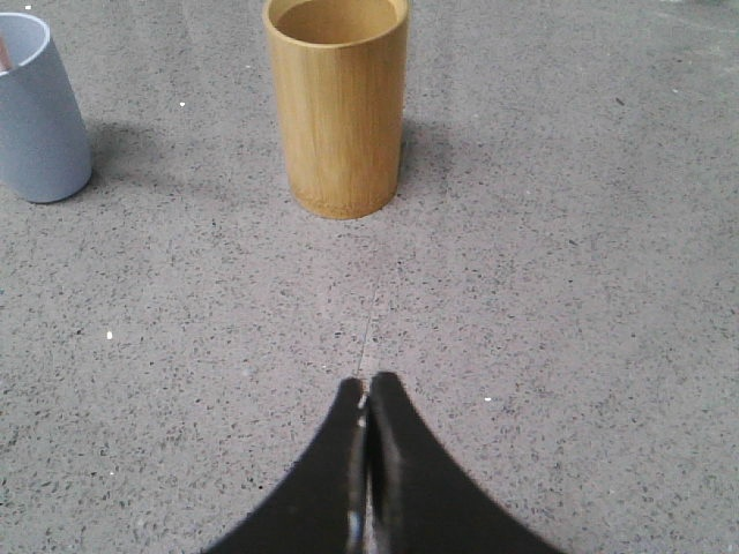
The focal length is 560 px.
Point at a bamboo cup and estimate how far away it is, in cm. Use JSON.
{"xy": [337, 51], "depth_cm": 28.4}
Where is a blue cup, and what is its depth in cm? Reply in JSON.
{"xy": [44, 144], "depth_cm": 36.0}
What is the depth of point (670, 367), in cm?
31.7
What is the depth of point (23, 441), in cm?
29.4
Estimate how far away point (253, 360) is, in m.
0.322
